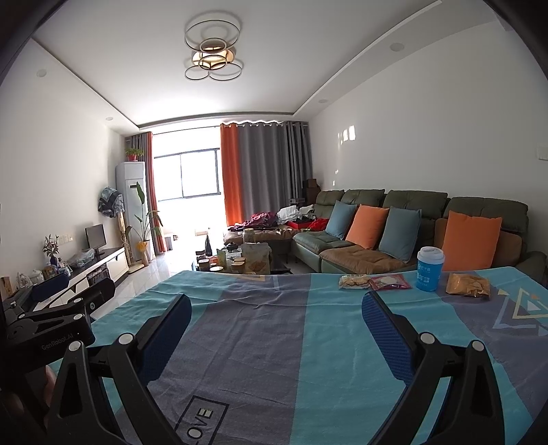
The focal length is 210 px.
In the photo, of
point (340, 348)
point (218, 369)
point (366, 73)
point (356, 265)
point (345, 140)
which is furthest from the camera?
point (345, 140)

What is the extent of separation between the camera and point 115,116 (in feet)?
6.752

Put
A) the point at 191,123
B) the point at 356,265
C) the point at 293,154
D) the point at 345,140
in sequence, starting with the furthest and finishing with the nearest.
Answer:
the point at 293,154 → the point at 191,123 → the point at 345,140 → the point at 356,265

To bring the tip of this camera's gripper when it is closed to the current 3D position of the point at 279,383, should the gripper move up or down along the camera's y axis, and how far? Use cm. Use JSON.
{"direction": "down", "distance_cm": 11.7}

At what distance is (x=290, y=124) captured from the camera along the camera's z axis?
12.050 ft

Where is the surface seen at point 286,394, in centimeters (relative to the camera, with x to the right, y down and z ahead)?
(1.1, 15.6, 16.6)

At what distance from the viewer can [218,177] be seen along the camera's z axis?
3890 mm

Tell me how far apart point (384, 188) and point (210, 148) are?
10.439 feet

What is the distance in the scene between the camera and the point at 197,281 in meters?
0.455

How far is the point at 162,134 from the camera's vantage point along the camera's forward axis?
3339mm

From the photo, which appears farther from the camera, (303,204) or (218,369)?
(303,204)

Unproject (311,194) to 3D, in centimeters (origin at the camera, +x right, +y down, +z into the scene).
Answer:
(63.3, -74.7, 360.6)

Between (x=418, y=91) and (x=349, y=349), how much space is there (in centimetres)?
218.3

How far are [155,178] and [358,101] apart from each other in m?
3.756

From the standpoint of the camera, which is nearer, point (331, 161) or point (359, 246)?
point (359, 246)

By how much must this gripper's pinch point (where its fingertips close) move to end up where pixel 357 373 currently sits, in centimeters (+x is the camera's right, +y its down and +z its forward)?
(8.7, 11.2, 5.2)

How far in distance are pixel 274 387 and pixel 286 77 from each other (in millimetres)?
2884

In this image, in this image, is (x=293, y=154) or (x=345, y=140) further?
(x=293, y=154)

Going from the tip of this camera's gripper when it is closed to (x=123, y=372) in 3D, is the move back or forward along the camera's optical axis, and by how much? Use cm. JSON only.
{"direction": "back", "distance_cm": 8.7}

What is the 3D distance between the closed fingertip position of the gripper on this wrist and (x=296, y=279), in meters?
0.319

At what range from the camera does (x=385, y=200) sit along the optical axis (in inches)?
71.43

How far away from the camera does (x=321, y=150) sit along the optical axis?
3466mm

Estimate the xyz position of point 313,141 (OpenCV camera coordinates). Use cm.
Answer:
(71.7, -183.7, 368.9)

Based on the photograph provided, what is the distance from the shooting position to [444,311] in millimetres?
243

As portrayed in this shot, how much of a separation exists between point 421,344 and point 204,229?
4341mm

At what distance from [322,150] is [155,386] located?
3784 mm

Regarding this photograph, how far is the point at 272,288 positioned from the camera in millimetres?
409
